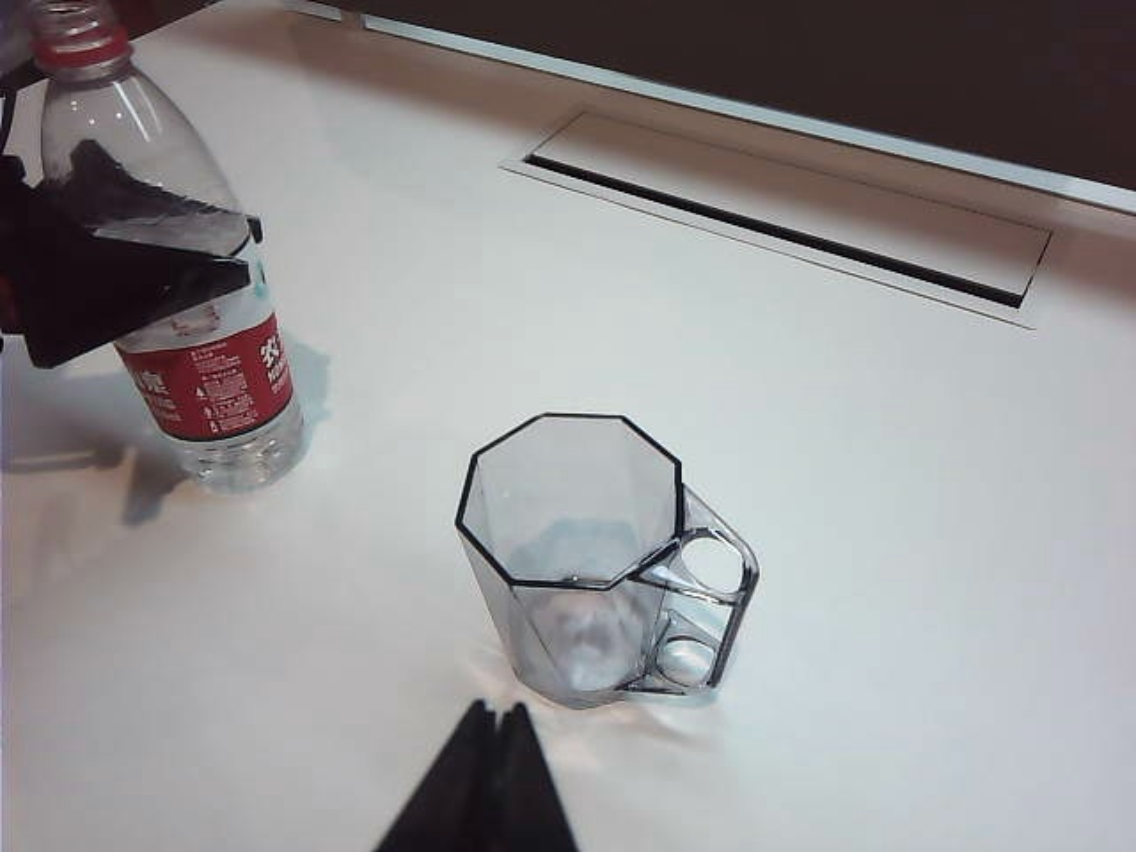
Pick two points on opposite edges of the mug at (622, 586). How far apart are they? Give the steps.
Real size ~ 12.5 cm
Opposite edges: (553, 413), (665, 693)
Apparent size = sqrt((665 - 553)**2 + (693 - 413)**2) = 302 px
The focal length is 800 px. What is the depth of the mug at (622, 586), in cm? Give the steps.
Distance from the camera = focal length * real size / apparent size = 800 * 12.5 / 302 = 33.1 cm
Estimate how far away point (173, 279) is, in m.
0.322
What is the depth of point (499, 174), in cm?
62.8
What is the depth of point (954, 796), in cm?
30.2
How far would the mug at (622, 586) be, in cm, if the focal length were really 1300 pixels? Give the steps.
Distance from the camera = focal length * real size / apparent size = 1300 * 12.5 / 302 = 53.8 cm
